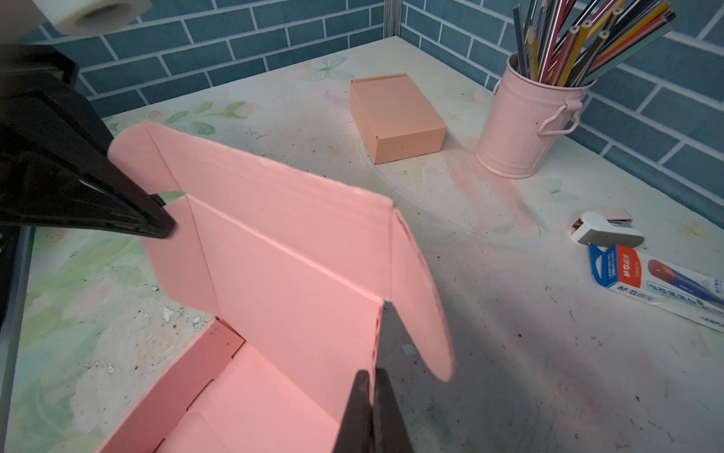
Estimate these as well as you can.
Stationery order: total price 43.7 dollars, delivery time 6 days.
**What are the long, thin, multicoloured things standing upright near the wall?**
Pencils

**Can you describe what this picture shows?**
Black gripper fingers are at an open pink box on a floral-patterned table, with a smaller closed box, a pink bucket of pencils and some stationery near a blue brick-patterned wall.

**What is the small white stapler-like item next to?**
It is next to the white, blue and red printed package on the table.

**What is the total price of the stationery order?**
43.7 dollars

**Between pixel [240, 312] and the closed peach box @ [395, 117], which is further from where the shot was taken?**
the closed peach box @ [395, 117]

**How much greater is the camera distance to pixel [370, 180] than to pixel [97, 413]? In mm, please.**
149 mm

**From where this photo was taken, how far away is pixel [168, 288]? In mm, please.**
192 mm

